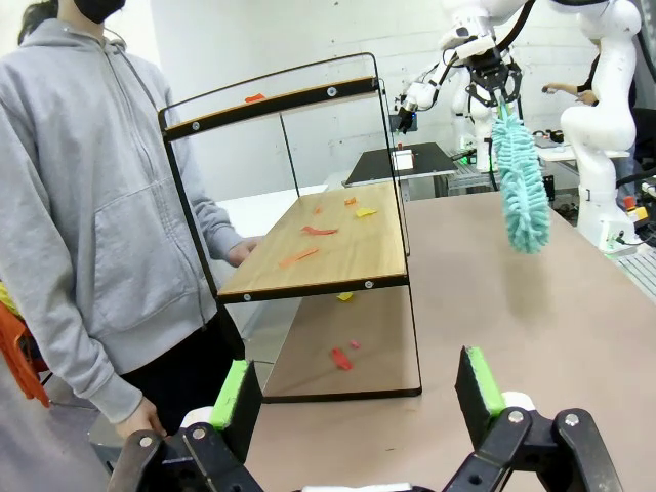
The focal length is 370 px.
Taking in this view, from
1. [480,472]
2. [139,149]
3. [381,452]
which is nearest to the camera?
[480,472]

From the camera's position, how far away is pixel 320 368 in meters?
0.485

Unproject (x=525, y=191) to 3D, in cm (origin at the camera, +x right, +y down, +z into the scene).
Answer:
(27.6, -8.5, 46.8)

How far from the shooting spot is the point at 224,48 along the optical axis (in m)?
2.465

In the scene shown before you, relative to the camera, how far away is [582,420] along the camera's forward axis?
8.0 centimetres

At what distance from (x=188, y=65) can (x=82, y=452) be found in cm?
220.6

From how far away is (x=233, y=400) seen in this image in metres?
0.111

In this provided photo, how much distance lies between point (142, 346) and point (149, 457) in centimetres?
49.5

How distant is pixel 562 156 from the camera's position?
1735mm

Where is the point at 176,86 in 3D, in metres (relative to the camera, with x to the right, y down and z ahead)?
(-0.867, -0.941, 1.858)

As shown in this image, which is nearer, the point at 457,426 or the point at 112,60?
the point at 457,426

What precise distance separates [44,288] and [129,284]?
0.456ft

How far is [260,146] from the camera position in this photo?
115.84 inches

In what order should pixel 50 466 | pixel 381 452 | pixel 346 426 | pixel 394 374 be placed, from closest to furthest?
pixel 381 452 → pixel 346 426 → pixel 394 374 → pixel 50 466

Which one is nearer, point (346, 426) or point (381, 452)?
point (381, 452)

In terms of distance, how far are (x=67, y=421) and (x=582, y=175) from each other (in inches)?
95.25

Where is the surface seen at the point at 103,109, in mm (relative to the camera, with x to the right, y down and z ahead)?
(-325, -205, 439)

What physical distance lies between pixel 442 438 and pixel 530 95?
367.4 cm

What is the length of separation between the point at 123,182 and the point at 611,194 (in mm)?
1095

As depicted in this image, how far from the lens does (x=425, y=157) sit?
2.365 metres

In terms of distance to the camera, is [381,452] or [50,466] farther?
[50,466]

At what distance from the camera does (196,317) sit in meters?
0.604

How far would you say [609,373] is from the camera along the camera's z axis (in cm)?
33.9
